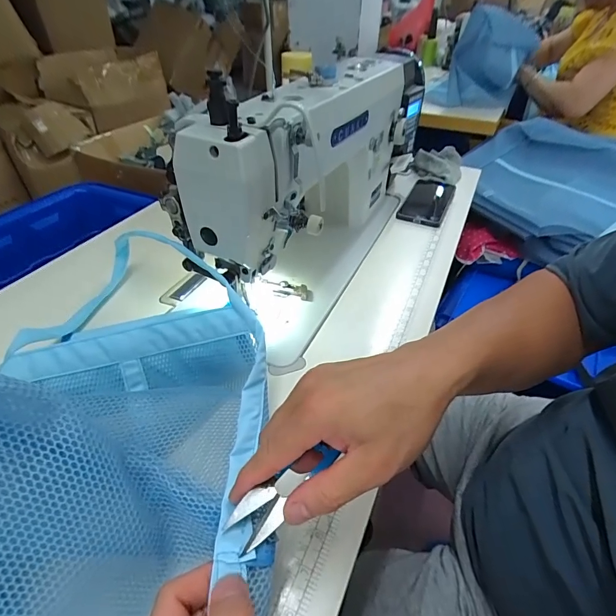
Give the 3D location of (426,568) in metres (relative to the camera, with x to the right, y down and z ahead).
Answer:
(0.130, 0.286, 0.409)

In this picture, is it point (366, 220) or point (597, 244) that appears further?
point (366, 220)

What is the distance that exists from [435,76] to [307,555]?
212.2 centimetres

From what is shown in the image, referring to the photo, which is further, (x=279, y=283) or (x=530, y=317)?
(x=279, y=283)

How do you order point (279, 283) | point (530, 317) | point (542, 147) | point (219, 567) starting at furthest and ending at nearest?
point (542, 147), point (279, 283), point (530, 317), point (219, 567)

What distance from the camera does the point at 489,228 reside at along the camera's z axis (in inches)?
41.17

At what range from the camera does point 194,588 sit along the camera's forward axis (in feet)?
0.662

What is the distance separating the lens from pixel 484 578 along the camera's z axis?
1.227 ft

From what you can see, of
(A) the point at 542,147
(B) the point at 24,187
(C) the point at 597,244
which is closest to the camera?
(C) the point at 597,244

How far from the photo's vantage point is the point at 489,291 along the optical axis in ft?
3.092

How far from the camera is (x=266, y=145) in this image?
0.321 metres

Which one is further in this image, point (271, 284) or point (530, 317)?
point (271, 284)

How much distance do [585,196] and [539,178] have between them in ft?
0.428

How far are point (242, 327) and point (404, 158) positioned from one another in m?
0.514

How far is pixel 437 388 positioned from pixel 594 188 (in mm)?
1126

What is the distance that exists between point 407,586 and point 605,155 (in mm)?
1318

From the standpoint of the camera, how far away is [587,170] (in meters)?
1.079

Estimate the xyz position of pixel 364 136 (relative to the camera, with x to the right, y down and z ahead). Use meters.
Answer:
(0.078, -0.238, 0.518)

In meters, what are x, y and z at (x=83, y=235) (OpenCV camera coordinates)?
(-0.654, -0.212, 1.089)

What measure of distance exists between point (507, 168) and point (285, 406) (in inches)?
46.60

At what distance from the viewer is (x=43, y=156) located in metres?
1.992

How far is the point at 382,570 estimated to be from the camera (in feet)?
1.325

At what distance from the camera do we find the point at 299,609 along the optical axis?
0.249m
